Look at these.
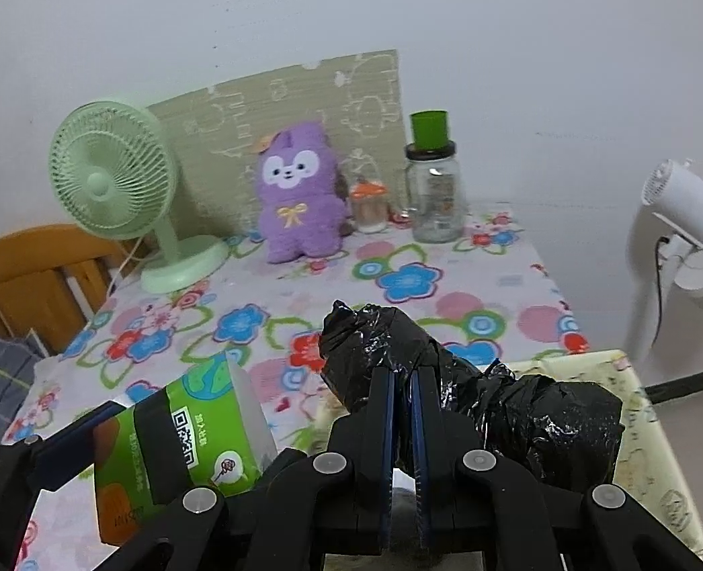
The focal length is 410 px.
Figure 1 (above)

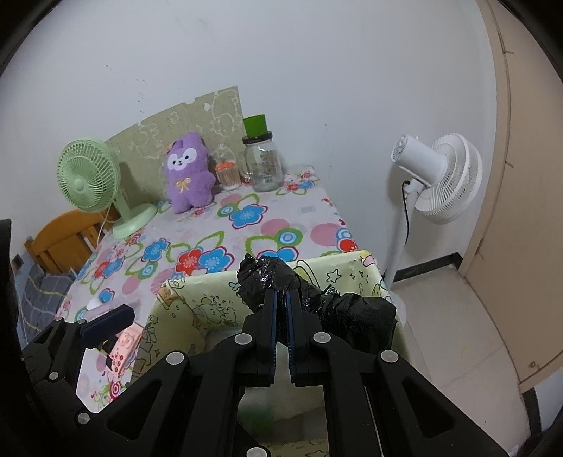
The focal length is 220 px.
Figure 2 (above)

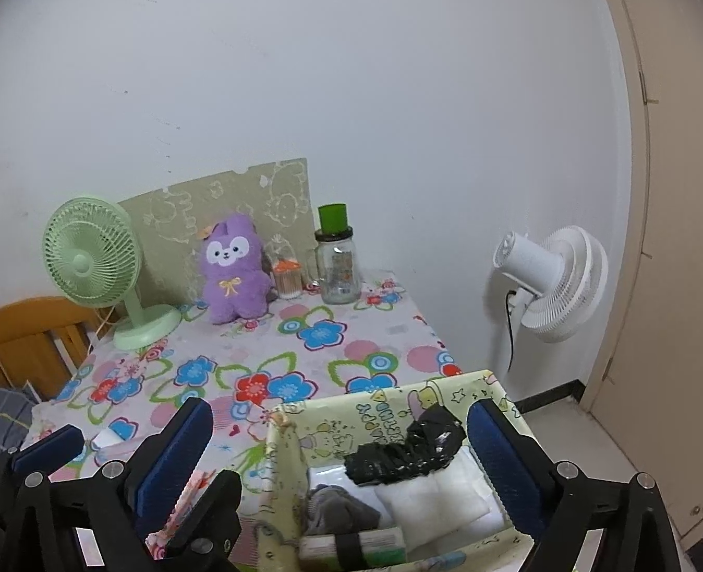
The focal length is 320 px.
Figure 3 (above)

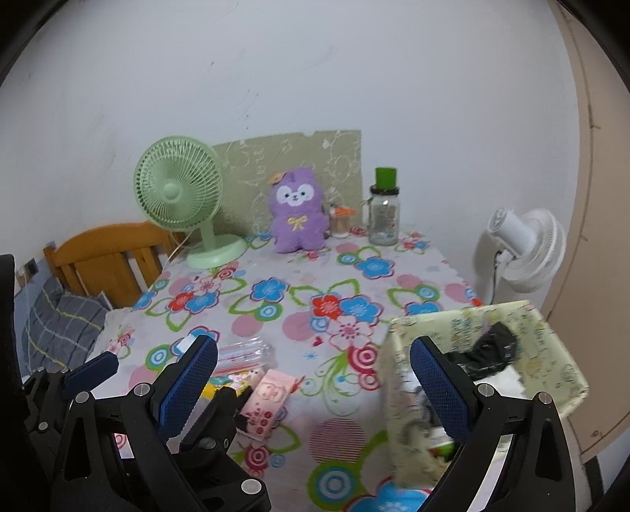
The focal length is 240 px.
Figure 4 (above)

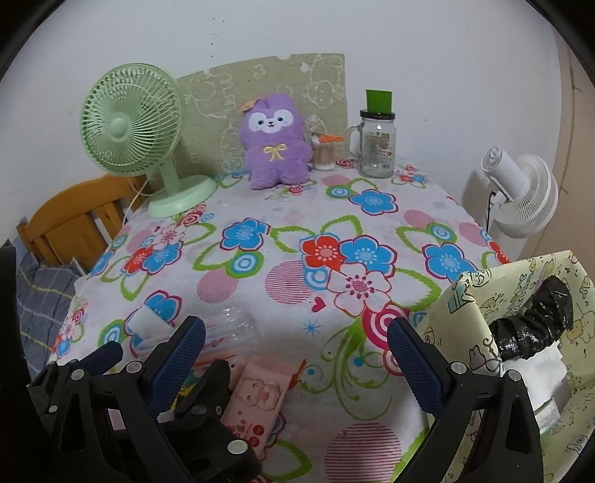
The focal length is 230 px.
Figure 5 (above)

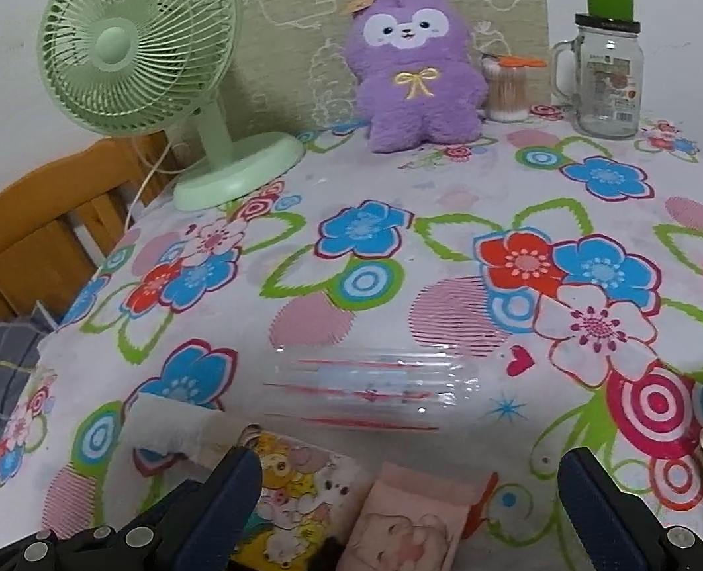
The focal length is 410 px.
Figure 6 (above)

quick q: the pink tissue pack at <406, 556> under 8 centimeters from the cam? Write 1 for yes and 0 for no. 0
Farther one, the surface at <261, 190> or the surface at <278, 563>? the surface at <261, 190>
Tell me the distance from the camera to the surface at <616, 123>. 35.0 centimeters
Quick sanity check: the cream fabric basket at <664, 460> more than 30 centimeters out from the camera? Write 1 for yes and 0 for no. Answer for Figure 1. 0
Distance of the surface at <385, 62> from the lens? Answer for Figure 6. 38.5 centimeters
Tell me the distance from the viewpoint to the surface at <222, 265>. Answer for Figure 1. 68.4 centimeters
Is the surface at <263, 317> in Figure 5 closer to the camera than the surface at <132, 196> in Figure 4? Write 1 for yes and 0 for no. 1
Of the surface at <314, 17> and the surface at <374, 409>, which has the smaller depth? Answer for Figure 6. the surface at <374, 409>
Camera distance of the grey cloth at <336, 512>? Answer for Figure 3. 19.2 centimeters
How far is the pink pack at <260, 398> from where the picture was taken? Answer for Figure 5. 15.1 centimeters
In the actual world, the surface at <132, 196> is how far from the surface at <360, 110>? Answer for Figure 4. 76.5 centimeters
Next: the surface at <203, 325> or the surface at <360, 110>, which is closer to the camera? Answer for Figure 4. the surface at <203, 325>
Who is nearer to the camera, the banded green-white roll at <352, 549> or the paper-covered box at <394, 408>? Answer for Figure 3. the banded green-white roll
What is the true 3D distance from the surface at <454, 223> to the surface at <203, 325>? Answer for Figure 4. 77.8 centimeters
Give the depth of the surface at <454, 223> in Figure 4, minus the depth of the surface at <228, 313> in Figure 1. 15.3 centimeters
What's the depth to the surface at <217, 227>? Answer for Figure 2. 44.4 centimeters
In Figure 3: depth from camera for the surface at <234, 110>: 58.3 centimeters
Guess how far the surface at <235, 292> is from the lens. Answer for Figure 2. 19.1 centimeters
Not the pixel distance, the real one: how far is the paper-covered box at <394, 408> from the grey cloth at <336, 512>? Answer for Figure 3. 10.3 centimeters
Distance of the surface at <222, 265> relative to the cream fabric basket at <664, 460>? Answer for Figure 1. 66.3 centimeters
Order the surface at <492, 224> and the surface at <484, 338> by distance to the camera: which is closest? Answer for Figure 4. the surface at <484, 338>
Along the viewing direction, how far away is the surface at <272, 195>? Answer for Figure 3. 67.3 centimeters
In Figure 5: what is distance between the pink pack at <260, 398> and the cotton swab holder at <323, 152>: 46.8 centimeters
